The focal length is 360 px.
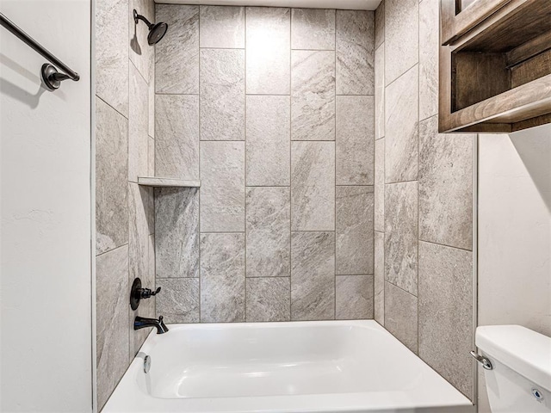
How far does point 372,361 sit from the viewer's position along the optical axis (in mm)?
1972

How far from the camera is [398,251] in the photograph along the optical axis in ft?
6.19

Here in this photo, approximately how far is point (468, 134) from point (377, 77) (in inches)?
41.0

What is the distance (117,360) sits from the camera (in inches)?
55.5

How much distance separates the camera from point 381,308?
83.9 inches

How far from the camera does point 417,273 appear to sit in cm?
168

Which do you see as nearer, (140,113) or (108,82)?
(108,82)

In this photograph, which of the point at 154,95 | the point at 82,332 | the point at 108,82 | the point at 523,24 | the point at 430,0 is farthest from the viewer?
the point at 154,95

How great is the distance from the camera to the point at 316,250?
2.21 meters

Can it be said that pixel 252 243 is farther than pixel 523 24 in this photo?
Yes

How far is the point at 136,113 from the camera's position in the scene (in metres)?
1.74

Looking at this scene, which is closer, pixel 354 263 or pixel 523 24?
pixel 523 24

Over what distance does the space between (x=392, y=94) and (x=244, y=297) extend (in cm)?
146

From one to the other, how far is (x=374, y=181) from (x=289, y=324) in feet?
3.38

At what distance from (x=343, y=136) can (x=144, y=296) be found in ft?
4.79

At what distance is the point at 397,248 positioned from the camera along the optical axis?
6.23 feet

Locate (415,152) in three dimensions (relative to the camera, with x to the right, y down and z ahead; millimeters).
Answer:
(668, -257, 1698)

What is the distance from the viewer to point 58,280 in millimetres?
945

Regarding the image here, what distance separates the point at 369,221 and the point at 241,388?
1233mm

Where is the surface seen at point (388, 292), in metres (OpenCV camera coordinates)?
(0.64, 0.49, 2.02)

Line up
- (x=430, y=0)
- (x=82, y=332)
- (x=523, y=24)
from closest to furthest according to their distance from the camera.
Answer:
(x=523, y=24) < (x=82, y=332) < (x=430, y=0)

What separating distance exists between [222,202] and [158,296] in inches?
27.1

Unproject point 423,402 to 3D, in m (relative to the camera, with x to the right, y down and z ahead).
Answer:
(0.54, 0.71, 1.29)
